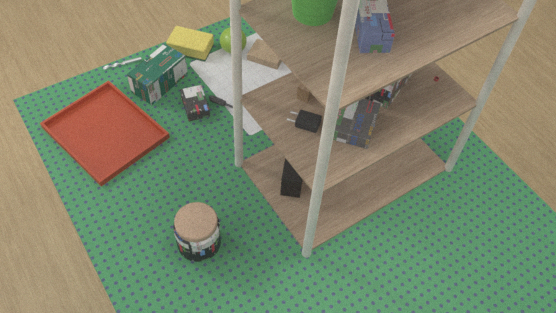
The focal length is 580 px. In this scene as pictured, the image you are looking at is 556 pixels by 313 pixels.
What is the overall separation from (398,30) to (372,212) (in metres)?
0.442

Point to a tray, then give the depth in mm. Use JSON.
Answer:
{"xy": [105, 132], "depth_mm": 1327}

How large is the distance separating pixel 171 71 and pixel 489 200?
0.777 meters

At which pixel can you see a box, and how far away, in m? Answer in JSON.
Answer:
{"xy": [263, 54], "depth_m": 1.465}

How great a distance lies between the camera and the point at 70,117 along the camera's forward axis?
1348 millimetres

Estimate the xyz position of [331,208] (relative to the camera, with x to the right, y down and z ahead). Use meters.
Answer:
(0.113, 0.109, 1.232)

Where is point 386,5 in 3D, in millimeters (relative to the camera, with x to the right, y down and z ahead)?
(167, -232, 897)

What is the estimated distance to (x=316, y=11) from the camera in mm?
890

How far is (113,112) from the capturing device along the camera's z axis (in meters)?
1.363

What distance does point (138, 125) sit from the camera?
134.2cm

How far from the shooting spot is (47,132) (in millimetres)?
1318

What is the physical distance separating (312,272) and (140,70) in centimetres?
61.4

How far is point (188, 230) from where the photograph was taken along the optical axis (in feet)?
3.571

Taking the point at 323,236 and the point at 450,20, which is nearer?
the point at 450,20

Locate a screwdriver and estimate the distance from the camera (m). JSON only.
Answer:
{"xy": [219, 101], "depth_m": 1.381}

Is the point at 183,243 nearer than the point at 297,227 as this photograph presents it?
Yes

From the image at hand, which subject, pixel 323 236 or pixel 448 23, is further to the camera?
pixel 323 236

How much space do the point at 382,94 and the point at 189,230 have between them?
441 millimetres

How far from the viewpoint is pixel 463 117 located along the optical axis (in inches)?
96.56

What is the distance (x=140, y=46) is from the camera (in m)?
2.617
